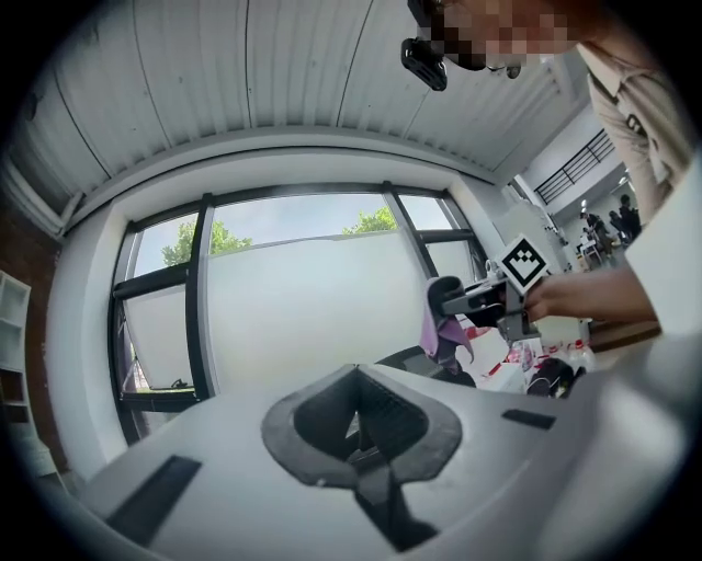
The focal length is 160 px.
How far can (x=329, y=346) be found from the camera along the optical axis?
1.004 metres

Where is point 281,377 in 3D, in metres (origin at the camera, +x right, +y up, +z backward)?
(-0.433, -0.586, -0.865)

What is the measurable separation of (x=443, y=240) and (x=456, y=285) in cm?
154.9

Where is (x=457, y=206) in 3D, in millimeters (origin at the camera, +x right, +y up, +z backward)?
(1326, 939, -1799)

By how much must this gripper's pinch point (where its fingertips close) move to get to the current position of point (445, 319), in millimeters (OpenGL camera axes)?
(152, -15, -152)

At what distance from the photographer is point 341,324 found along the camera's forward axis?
106.9 cm

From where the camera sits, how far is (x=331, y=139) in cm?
111.3

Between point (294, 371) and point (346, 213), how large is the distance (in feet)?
4.325

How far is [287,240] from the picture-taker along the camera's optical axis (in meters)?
1.174

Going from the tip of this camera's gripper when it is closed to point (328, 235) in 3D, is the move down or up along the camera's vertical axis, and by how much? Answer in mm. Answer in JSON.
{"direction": "up", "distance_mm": 421}

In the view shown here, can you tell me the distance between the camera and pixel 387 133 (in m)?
1.311

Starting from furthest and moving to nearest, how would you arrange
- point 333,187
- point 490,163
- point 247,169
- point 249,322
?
point 490,163
point 333,187
point 247,169
point 249,322

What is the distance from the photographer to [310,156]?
1112 mm

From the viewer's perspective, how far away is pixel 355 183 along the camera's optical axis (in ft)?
4.961

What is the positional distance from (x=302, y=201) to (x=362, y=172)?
630 mm

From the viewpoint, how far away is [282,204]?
1309mm

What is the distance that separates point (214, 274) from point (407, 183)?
2030mm

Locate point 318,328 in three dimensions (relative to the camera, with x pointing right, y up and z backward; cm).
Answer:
(-22.3, -30.9, -102.6)

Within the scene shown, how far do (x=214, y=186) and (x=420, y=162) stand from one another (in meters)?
1.975

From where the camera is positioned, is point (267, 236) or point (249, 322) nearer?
point (249, 322)

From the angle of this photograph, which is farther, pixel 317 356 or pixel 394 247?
pixel 394 247

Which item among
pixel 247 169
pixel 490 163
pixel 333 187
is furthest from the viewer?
pixel 490 163

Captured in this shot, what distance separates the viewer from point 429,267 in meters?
1.316

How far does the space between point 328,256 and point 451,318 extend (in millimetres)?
1041

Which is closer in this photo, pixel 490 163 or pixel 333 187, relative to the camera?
pixel 333 187

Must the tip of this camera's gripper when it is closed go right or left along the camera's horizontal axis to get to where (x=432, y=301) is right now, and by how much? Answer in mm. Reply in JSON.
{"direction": "right", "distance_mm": 130}

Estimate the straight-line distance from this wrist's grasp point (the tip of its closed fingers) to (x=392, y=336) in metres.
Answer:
1.109
